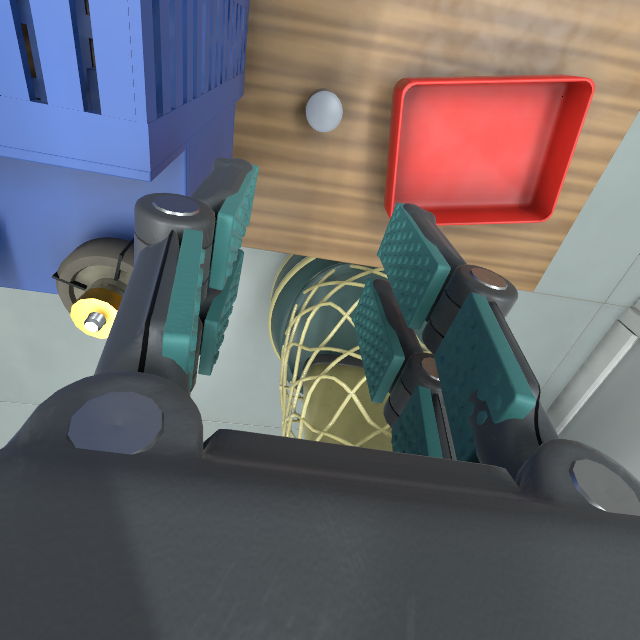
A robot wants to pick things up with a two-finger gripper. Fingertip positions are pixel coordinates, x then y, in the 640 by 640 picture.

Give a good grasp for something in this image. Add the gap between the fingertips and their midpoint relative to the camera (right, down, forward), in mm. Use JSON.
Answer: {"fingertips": [[296, 119], [350, 97]], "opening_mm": 55, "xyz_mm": [3, -203, 376]}

